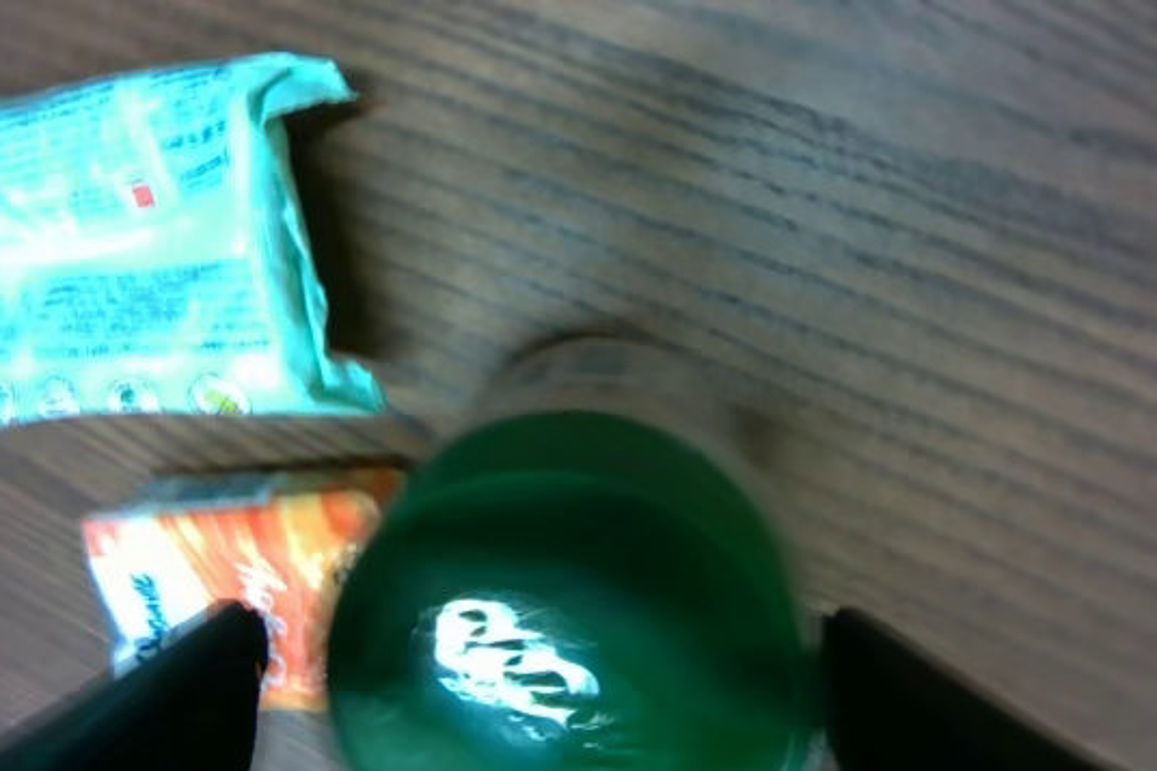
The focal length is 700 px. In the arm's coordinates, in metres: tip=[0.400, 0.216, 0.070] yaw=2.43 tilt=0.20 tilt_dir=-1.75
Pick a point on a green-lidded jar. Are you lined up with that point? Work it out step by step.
Green-lidded jar: pixel (570, 636)
Spot straight below the gripper: (555, 643)
Gap right in the image ≈ 0.003 m
Gap up in the image ≈ 0.010 m
Image right, in the arm's axes = (cos(yaw), sin(yaw)) = (cos(2.43), sin(2.43)) = (-0.757, 0.653)
Image up, in the arm's axes = (-sin(yaw), cos(yaw)) = (-0.653, -0.757)
Move = gap right * image right + gap up * image up = 0.003 * (-0.757, 0.653) + 0.010 * (-0.653, -0.757) = (-0.009, -0.006) m
Target = tip + move = (0.400, 0.216) + (-0.009, -0.006) = (0.391, 0.210) m
Distance to move = sqrt((-0.009)^2 + (-0.006)^2) = 0.011 m
Lined up (within 0.02 m)? 0.011 < 0.02, so yes
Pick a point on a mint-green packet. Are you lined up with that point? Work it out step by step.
Mint-green packet: pixel (91, 223)
Spot straight below the gripper: (555, 643)
Gap right in the image ≈ -0.107 m
Gap up in the image ≈ 0.053 m
Image right, in the arm's axes = (cos(yaw), sin(yaw)) = (cos(2.43), sin(2.43)) = (-0.757, 0.653)
Image up, in the arm's axes = (-sin(yaw), cos(yaw)) = (-0.653, -0.757)
Move = gap right * image right + gap up * image up = -0.107 * (-0.757, 0.653) + 0.053 * (-0.653, -0.757) = (0.046, -0.110) m
Target = tip + move = (0.400, 0.216) + (0.046, -0.110) = (0.446, 0.106) m
Distance to move = sqrt(0.046^2 + (-0.110)^2) = 0.119 m
Lined up (within 0.02 m)? 0.119 >= 0.02, so no
